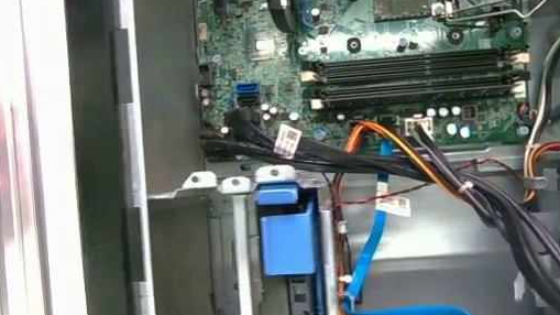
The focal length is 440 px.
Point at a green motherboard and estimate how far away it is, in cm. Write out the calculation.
Pixel: (326, 32)
Edges: (196, 27), (524, 27)
Apparent span = 524 − 196 = 328 px
Actual span ≈ 24.6 cm
Depth = focal length × actual span ÷ apparent span = 440 × 24.6 ÷ 328 = 33.0 cm
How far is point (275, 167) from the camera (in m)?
0.190
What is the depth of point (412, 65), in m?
0.320
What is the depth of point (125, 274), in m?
0.182
